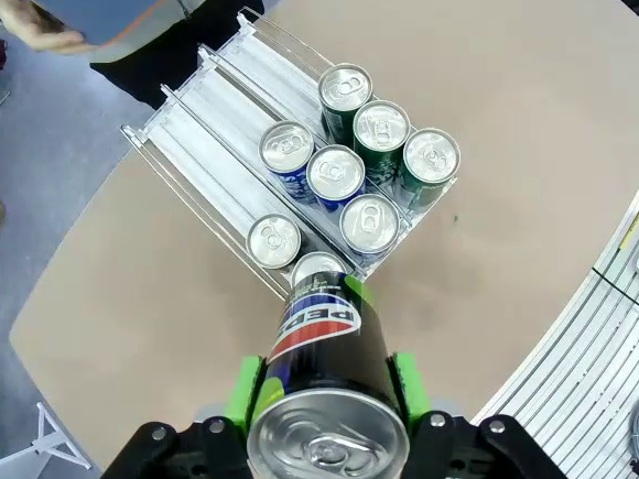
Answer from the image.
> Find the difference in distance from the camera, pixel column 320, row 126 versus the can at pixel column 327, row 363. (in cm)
38.1 cm, approximately.
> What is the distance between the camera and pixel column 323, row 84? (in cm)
About 36.2 cm from the camera.
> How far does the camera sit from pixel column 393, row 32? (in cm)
It's roughly 51.2 cm from the lens.
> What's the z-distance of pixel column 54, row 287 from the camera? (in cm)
I'd say 52.4 cm.
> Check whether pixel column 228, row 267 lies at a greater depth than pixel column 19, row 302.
no
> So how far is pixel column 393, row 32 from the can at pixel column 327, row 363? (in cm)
That's roughly 53.1 cm.
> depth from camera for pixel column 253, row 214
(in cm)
The camera is 49.4 cm from pixel column 253, row 214.
